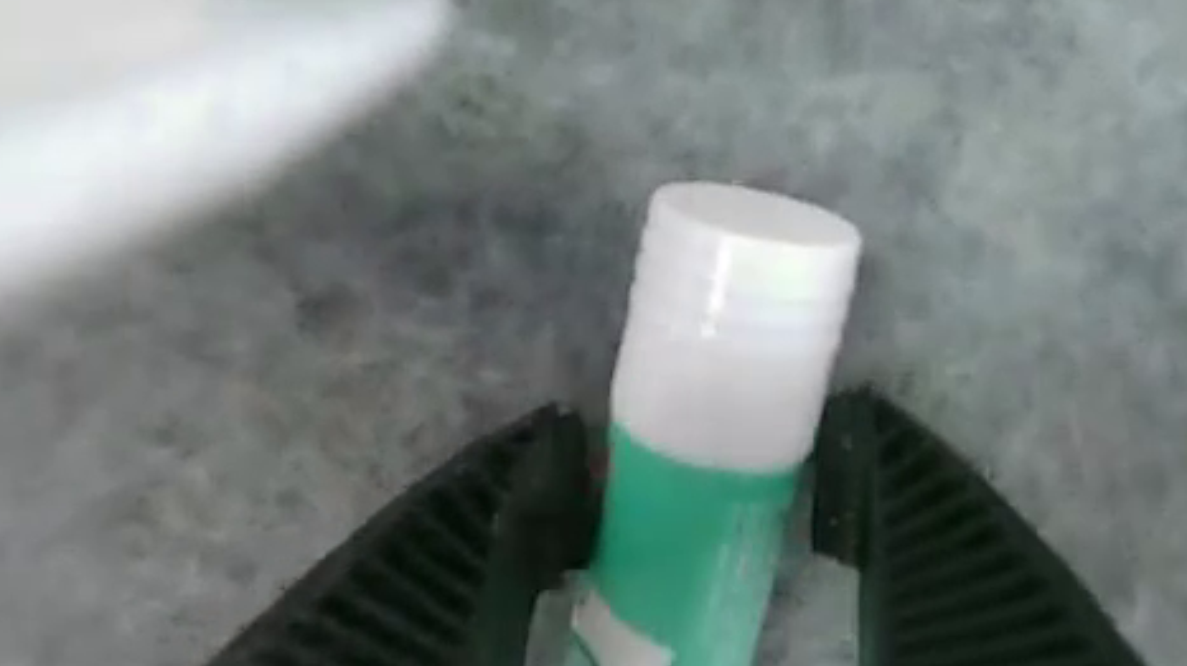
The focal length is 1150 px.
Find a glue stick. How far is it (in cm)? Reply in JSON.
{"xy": [746, 273], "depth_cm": 9.6}
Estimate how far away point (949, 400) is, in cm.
11.7
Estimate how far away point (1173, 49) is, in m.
0.103
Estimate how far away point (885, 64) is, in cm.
10.6
